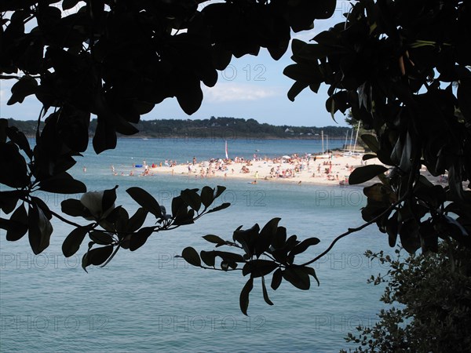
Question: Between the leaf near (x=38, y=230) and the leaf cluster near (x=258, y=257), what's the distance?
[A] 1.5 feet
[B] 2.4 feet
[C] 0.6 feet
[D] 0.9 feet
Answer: [B] 2.4 feet

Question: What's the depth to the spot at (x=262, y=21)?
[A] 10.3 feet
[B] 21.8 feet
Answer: [A] 10.3 feet

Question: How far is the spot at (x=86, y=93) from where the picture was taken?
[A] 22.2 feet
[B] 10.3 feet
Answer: [B] 10.3 feet

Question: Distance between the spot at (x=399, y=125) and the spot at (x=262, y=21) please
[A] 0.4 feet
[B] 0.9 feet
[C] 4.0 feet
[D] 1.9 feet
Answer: [D] 1.9 feet

